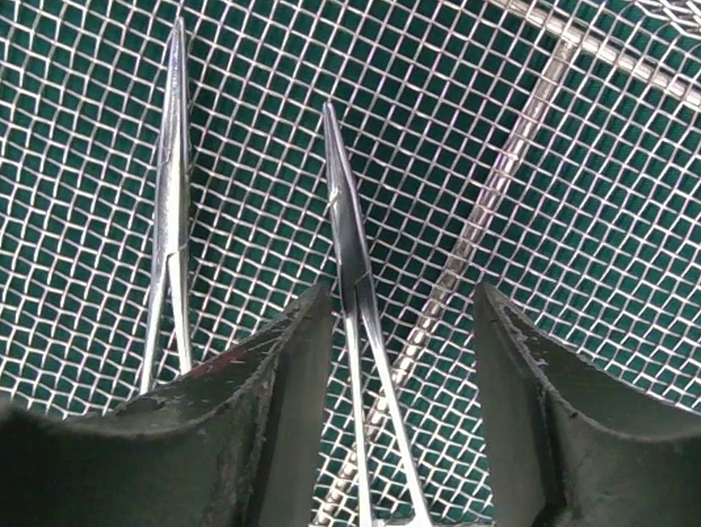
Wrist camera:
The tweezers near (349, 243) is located 1.9 cm from the end effector's fingertips.
